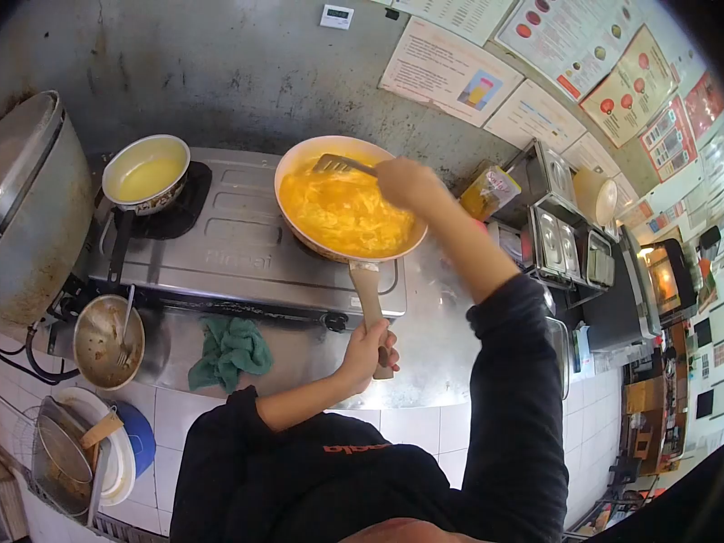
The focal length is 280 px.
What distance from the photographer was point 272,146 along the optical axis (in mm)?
698

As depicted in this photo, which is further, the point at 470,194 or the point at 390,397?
the point at 470,194

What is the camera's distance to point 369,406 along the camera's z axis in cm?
56.1

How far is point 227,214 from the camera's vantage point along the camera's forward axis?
506 mm

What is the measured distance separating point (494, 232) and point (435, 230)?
0.648 metres

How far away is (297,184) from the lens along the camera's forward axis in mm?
504

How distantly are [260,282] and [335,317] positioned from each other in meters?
0.159

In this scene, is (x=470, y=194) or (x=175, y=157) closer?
(x=175, y=157)

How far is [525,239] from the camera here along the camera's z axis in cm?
74.3

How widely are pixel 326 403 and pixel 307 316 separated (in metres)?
0.219

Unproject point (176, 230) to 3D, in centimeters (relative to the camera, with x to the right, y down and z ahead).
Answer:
(-36.3, -8.7, 45.7)

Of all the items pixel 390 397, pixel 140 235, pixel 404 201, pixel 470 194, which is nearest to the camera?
pixel 404 201

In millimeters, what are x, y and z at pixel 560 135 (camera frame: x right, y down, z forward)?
(594, -407, 594)

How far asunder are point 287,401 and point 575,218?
1180 millimetres

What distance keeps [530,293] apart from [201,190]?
602 millimetres

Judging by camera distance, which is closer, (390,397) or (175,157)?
(175,157)

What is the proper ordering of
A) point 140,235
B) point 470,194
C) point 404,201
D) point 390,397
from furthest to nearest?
1. point 470,194
2. point 390,397
3. point 140,235
4. point 404,201

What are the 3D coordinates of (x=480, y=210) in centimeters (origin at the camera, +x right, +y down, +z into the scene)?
(37.9, -19.6, 81.3)

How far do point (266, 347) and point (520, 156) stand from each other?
0.865 m

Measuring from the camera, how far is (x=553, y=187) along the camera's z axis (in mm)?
612

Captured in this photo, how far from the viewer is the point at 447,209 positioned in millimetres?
281

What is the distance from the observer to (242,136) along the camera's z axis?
64.9 cm

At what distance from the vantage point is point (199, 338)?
479 mm
